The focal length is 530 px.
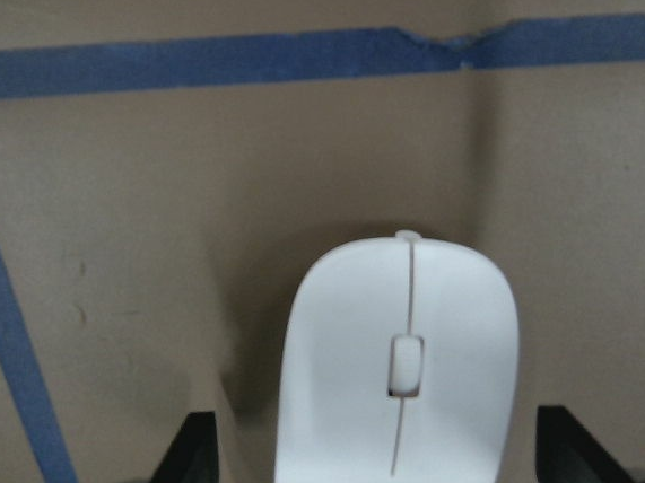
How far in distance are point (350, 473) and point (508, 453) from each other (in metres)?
0.062

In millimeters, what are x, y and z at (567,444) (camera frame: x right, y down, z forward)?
(58, 48, 124)

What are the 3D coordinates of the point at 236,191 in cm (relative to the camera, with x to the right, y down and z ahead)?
(-2.0, -1.2, 12.5)

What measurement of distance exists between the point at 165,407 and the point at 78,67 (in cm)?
9.4

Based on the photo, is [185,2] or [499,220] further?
[499,220]

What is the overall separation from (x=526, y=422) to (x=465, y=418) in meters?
0.045

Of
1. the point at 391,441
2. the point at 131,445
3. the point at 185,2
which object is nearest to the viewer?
the point at 185,2

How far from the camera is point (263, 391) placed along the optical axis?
0.494 ft

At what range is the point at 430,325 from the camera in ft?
0.393

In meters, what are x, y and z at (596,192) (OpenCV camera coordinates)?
(0.068, -0.012, 0.128)

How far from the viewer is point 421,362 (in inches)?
4.77

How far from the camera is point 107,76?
0.113m

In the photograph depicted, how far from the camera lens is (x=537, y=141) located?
0.122 m

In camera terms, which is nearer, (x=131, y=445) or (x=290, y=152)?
(x=290, y=152)

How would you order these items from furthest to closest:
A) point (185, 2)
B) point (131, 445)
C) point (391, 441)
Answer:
point (131, 445)
point (391, 441)
point (185, 2)

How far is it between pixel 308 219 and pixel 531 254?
58mm

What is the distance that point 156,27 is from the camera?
4.29 inches

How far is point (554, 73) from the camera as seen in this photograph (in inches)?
4.54

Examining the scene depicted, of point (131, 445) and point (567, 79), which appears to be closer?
point (567, 79)

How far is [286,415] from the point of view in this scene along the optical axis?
12.6cm

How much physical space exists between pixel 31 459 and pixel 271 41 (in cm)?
14.1

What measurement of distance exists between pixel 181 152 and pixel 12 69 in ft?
0.125

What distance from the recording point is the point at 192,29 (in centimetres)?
11.0
